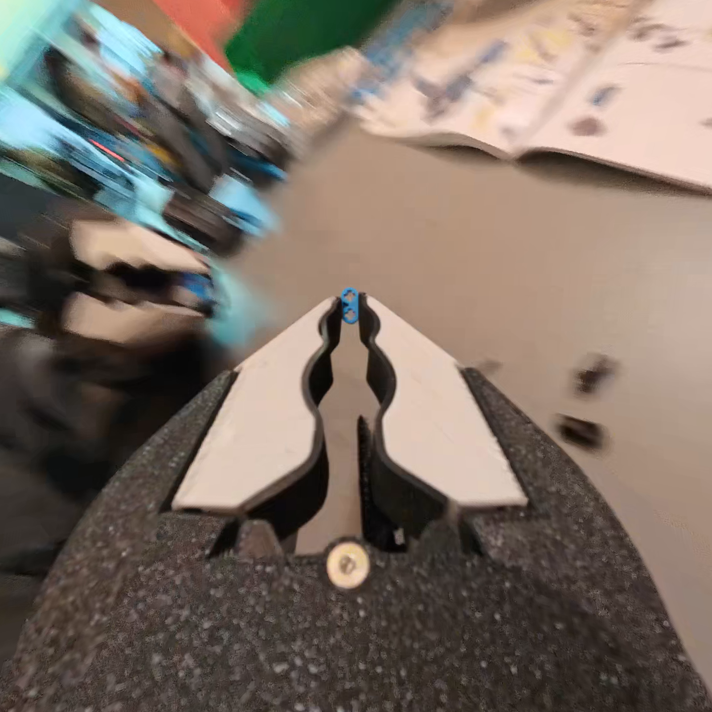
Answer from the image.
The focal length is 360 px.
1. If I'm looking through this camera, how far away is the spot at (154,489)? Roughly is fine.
0.07m
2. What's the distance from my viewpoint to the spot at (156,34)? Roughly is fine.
2.62m
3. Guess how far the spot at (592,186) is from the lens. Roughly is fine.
0.19m
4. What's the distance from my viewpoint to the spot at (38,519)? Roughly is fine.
0.28m
